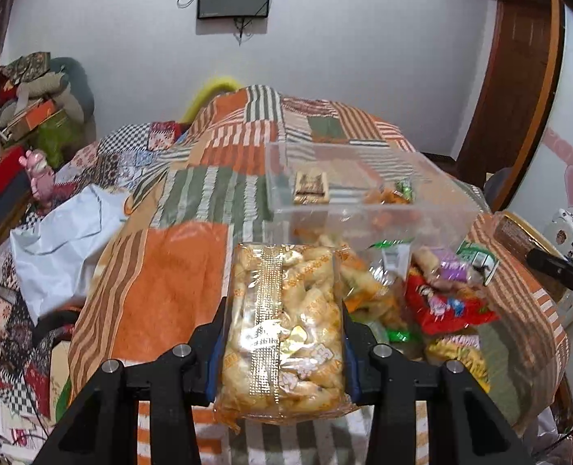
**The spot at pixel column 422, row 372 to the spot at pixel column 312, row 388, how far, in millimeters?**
Looks like 38 millimeters.

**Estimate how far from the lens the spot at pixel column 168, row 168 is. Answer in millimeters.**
Somewhere near 384 millimeters.

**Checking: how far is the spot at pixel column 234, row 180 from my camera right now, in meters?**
0.364 meters, roughly.

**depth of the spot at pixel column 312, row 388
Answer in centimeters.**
7.2 centimeters.

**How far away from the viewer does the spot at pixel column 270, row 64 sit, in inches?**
It's 50.1 inches away.

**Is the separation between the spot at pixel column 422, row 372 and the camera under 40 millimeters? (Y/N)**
N.

